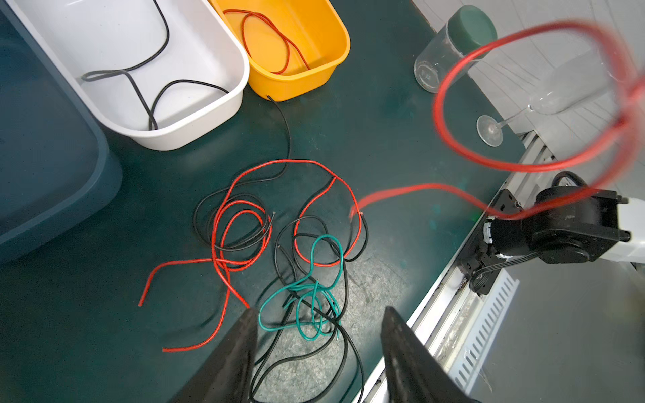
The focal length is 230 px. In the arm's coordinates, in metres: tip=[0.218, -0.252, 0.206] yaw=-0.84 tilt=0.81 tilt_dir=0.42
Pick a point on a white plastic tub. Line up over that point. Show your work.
White plastic tub: at (90, 35)
Where the gripper would land: (266, 287)
Error right in the picture ≈ -0.231 m
Error up in the picture ≈ 0.281 m
Picture right, in the arm's axes = (cos(yaw), sin(yaw)) = (cos(-0.84), sin(-0.84)) = (0.667, -0.745)
Picture up, in the arm's axes = (-sin(yaw), cos(yaw)) = (0.745, 0.667)
Move = error right × picture right + error up × picture up = -0.231 × (0.667, -0.745) + 0.281 × (0.745, 0.667) = (0.055, 0.360) m
Goal = tip + move = (0.218, -0.252) + (0.055, 0.360) = (0.273, 0.108) m
Length of the move = √(0.055² + 0.360²) = 0.364 m
Lined up before the move (within 0.02 m)? 0.364 ≥ 0.02, so no
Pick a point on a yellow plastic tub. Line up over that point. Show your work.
Yellow plastic tub: at (307, 20)
Where the gripper would land: (266, 287)
Error right in the picture ≈ 0.042 m
Error up in the picture ≈ 0.389 m
Picture right, in the arm's axes = (cos(yaw), sin(yaw)) = (cos(-0.84), sin(-0.84)) = (0.667, -0.745)
Picture up, in the arm's axes = (-sin(yaw), cos(yaw)) = (0.745, 0.667)
Move = error right × picture right + error up × picture up = 0.042 × (0.667, -0.745) + 0.389 × (0.745, 0.667) = (0.318, 0.228) m
Goal = tip + move = (0.218, -0.252) + (0.318, 0.228) = (0.536, -0.024) m
Length of the move = √(0.318² + 0.228²) = 0.391 m
Lined up before the move (within 0.02 m)? 0.391 ≥ 0.02, so no
